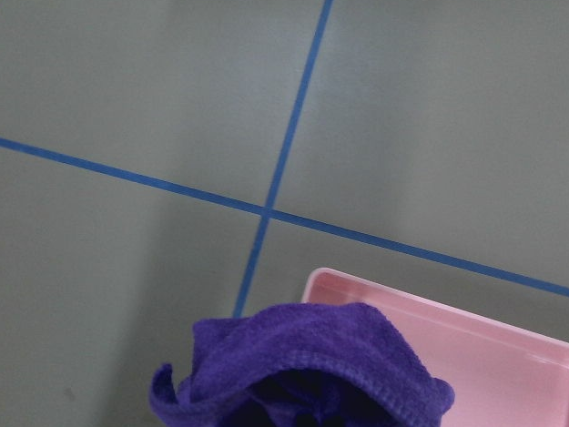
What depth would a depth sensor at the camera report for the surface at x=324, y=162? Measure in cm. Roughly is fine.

approx. 49 cm

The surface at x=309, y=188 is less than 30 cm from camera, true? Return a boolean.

false

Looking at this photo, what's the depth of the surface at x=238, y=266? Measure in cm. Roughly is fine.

approx. 46 cm

